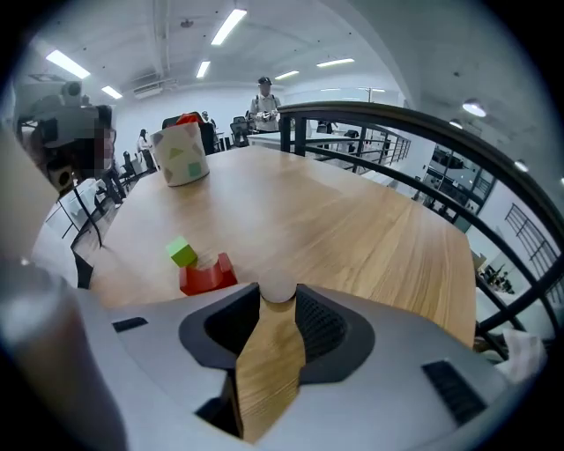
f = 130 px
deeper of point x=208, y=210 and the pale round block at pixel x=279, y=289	point x=208, y=210
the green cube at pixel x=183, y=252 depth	15.7 cm
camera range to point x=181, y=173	37.6 cm
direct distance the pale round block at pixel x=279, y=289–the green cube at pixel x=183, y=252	14.3 cm
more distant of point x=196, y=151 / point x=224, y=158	point x=224, y=158
